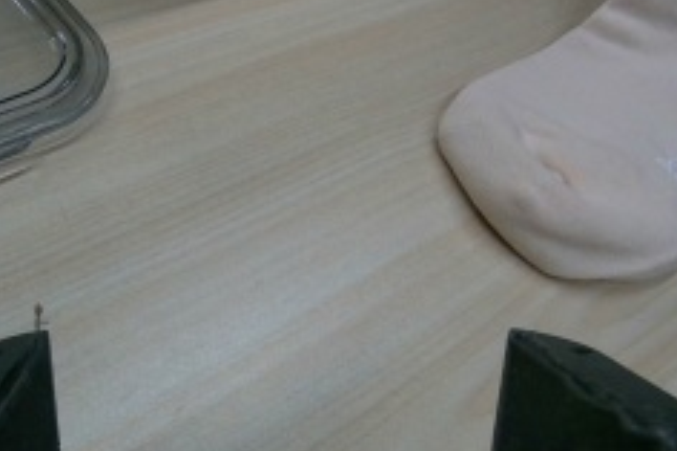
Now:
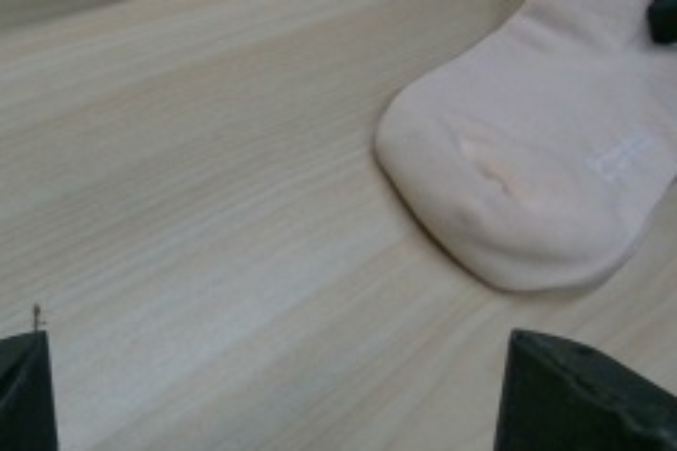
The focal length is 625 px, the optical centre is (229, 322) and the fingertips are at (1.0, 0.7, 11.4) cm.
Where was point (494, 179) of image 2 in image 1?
[555, 171]
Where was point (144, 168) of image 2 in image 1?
[260, 136]
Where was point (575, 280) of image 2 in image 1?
[631, 272]
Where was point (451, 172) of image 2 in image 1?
[510, 163]
